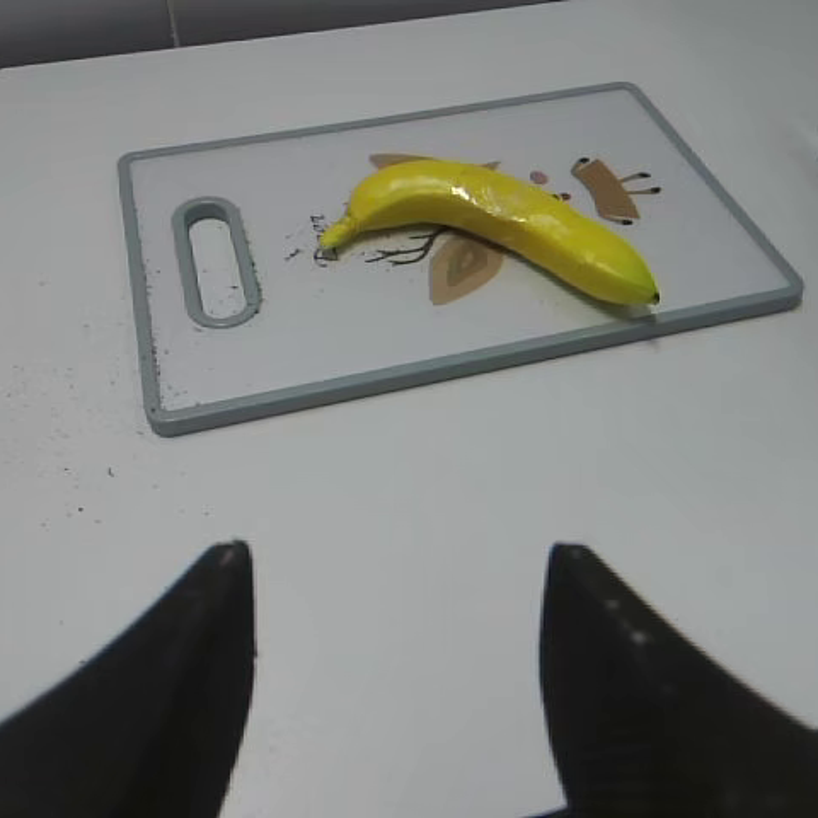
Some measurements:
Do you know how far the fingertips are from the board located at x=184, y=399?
32.2 cm.

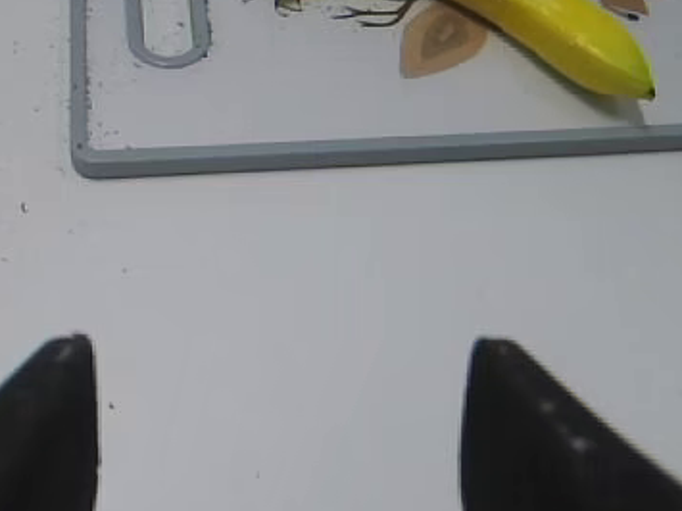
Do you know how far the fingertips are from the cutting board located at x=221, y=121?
32.1 cm.

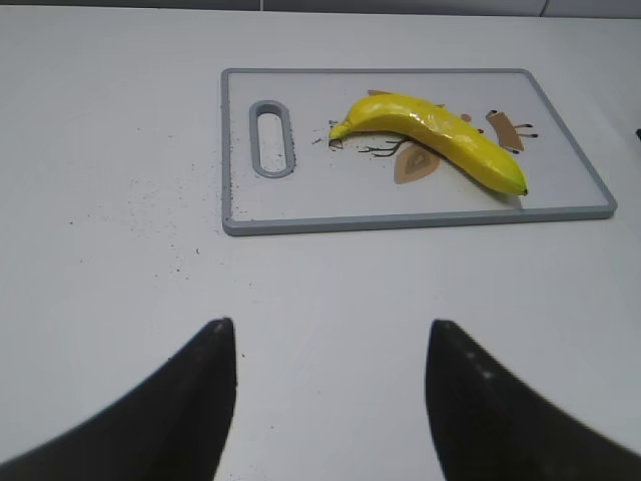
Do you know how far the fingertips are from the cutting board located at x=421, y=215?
32.8 cm.

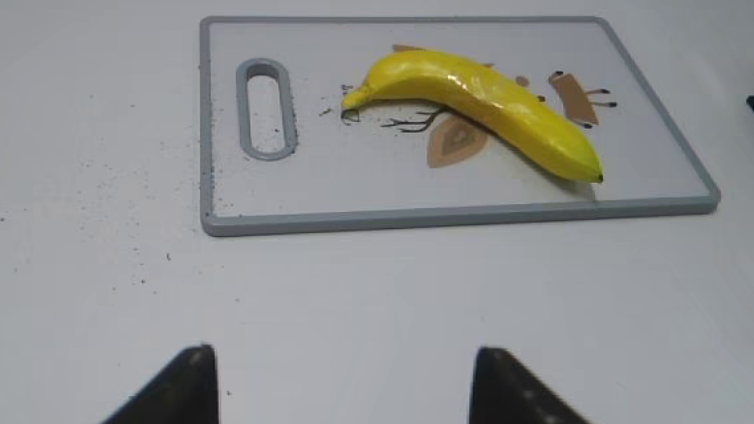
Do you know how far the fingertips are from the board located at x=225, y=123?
38.4 cm.

